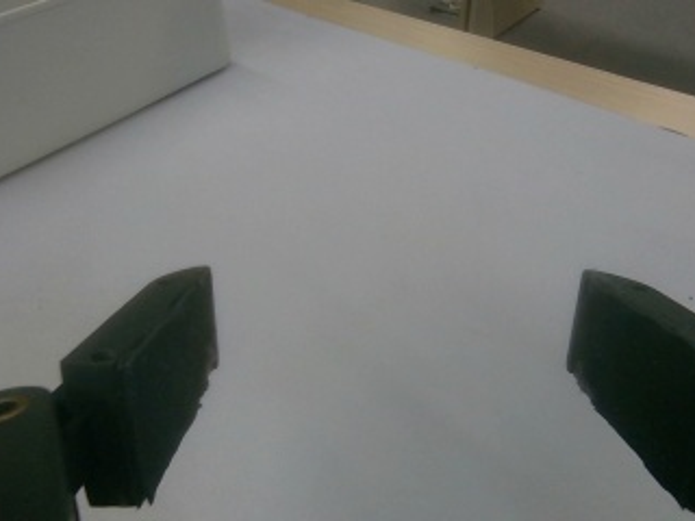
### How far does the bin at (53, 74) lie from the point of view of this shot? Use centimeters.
It's 32 cm away.

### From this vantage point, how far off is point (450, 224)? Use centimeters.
About 28 cm.

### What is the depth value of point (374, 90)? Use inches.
It's about 15 in away.

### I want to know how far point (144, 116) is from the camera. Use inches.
I'd say 15 in.

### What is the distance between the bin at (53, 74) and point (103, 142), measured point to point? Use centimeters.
The distance is about 5 cm.

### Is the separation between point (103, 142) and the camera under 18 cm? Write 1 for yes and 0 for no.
0

